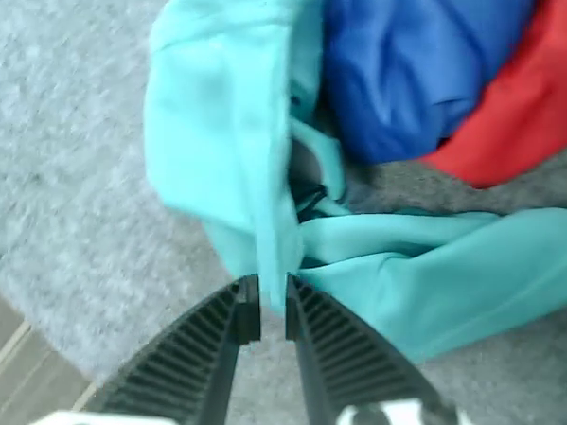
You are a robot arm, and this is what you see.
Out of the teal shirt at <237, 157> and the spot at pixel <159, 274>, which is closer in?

The teal shirt at <237, 157>

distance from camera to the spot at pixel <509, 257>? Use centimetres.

18.1 centimetres

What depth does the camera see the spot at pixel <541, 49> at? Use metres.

0.158 metres

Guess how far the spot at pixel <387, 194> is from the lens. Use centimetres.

22.7 centimetres

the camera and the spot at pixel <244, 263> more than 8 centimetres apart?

Yep

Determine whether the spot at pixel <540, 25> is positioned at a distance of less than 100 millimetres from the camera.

Nope

